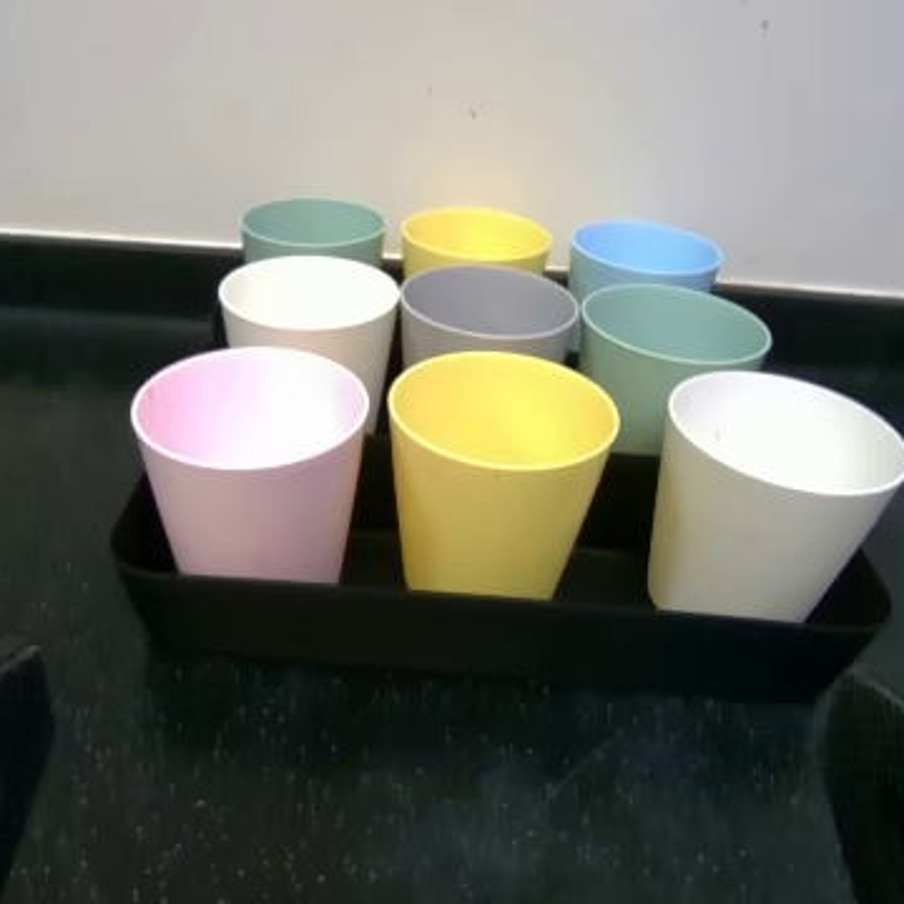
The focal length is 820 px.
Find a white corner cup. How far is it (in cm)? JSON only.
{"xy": [777, 490], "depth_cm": 24.8}
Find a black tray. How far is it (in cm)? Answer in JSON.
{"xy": [488, 629], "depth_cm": 27.3}
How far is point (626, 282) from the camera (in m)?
0.39
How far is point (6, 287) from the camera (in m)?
0.49
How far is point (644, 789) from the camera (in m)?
0.26
